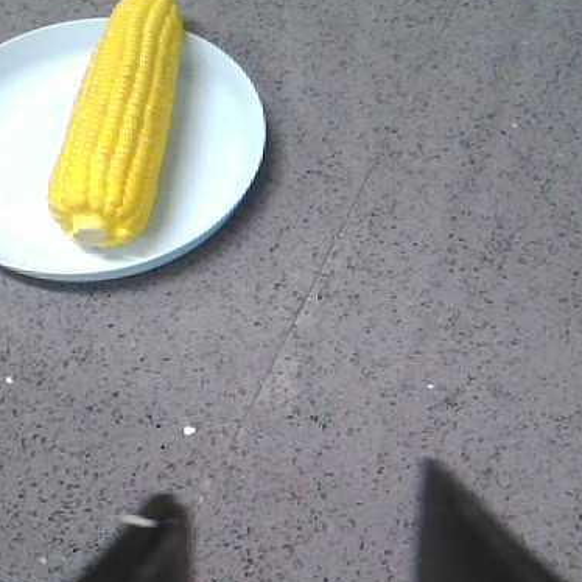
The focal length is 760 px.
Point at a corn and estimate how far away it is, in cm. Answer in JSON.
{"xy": [105, 178], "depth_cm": 36.0}
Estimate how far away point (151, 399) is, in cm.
35.5
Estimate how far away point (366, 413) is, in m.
0.352
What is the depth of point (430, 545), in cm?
10.4
